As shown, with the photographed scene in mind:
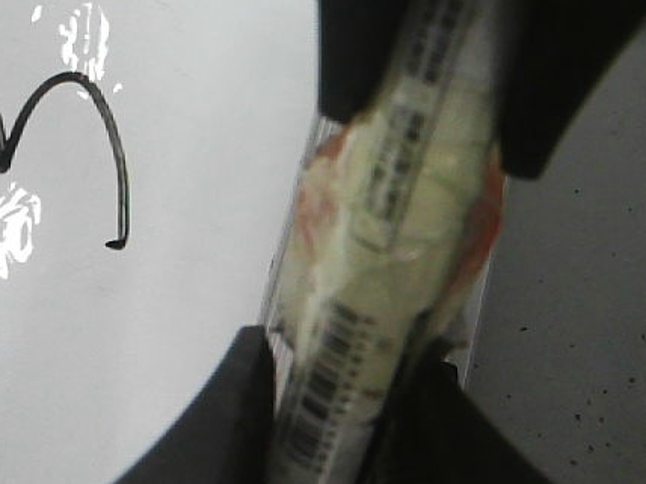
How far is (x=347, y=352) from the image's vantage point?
0.308 feet

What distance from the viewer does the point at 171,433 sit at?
85mm

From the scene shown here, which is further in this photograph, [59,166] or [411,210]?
[59,166]

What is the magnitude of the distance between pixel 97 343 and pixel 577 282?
927 mm

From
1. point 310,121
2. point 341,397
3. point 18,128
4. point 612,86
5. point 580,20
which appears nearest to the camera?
point 580,20

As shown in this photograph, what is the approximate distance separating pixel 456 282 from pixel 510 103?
2.7 cm

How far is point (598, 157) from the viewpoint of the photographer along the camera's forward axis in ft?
3.615

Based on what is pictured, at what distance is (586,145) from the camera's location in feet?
3.650

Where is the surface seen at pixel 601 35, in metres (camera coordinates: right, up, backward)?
(0.026, 0.019, -0.069)

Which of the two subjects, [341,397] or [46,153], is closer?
[341,397]

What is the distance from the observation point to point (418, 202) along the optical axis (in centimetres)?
8.4

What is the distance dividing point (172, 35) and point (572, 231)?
930 millimetres

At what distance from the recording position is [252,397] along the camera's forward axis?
9.2 centimetres

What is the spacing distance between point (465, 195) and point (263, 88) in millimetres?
203

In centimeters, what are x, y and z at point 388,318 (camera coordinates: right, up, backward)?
(0.8, -0.9, -9.1)

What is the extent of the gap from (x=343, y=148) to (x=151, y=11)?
19.1 cm

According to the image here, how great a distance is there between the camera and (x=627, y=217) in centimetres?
106.6

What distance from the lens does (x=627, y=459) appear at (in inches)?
38.87

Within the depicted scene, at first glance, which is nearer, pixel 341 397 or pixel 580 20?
pixel 580 20

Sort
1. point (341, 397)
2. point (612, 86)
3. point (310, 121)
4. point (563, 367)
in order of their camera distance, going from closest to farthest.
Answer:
point (341, 397)
point (310, 121)
point (563, 367)
point (612, 86)

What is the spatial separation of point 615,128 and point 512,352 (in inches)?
14.43

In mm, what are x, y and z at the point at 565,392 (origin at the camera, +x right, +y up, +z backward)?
(328, -202, -1034)

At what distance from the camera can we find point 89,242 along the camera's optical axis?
24.7cm
